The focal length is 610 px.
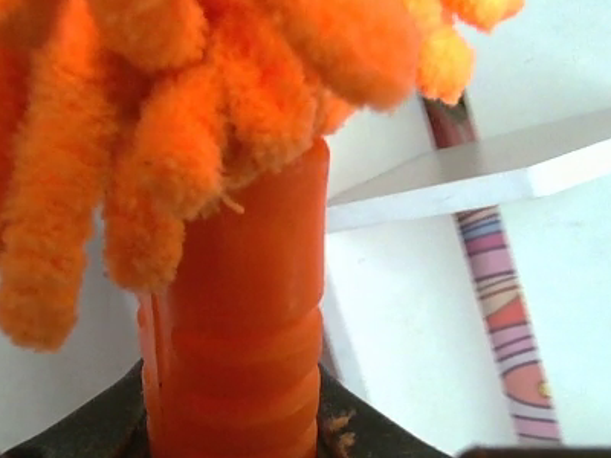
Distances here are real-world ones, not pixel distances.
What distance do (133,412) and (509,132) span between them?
0.954ft

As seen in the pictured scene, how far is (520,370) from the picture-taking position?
0.695 m

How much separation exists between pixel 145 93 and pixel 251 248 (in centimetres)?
1.9

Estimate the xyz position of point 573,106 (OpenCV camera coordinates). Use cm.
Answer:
(13.1, -6.0, 31.6)

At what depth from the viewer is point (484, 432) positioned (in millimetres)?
349

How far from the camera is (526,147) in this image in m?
0.251

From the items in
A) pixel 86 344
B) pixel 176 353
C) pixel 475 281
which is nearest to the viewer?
pixel 176 353

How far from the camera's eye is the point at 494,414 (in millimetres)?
366

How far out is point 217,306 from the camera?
6.6cm

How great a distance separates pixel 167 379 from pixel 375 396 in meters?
0.203

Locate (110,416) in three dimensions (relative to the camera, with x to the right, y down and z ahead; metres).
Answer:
(-0.029, 0.028, 0.087)

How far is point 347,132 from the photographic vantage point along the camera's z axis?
0.288 metres

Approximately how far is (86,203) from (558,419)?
36.8cm

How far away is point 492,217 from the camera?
0.669m

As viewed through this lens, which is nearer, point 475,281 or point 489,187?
point 489,187

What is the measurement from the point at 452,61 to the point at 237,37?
2.9 cm

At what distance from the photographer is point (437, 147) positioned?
372 millimetres

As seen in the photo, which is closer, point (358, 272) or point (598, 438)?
point (358, 272)

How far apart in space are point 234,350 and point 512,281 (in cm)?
65.1

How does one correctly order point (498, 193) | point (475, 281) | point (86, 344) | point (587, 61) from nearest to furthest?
point (498, 193) < point (587, 61) < point (86, 344) < point (475, 281)

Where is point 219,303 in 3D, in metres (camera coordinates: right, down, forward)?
(-0.010, 0.008, 0.066)

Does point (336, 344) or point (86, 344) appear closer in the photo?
point (336, 344)

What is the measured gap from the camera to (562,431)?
0.361 m
